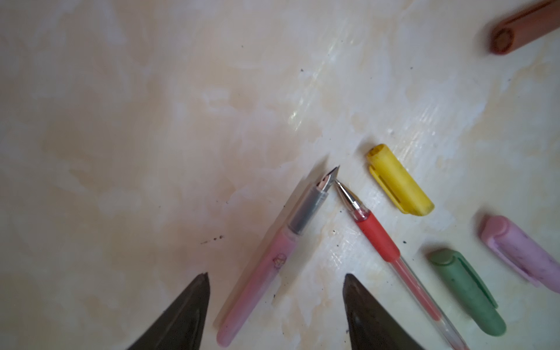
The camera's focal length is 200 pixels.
### If objects in the photo were listed from top to bottom, which of the dark green cap at 459,276 or the yellow cap at 388,170 would come later?
the dark green cap

### If the dark green cap at 459,276 were mistakenly moved to exactly where the lilac-pink pen at 281,248 is, would it shift to the right or left?
left

### To keep the lilac-pink pen at 281,248 from colliding with the yellow cap at 388,170, which sideways direction in the image should it not be moved, left or right?
right

### If you stood where the camera is, facing the same way, which way, left or right, would you turn your head to look straight at the dark green cap at 459,276?
right

### To shove the red pen at 368,224 toward the middle of the image, which side of it do you press on, right or left?
right

